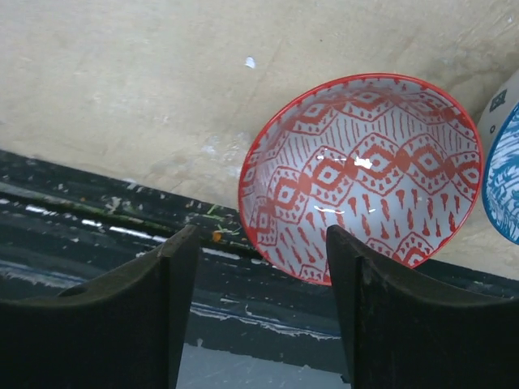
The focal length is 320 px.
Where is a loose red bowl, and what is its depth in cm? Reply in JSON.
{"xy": [360, 175], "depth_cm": 20.0}
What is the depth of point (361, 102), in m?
0.172
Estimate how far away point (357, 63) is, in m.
0.178
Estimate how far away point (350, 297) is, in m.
0.112
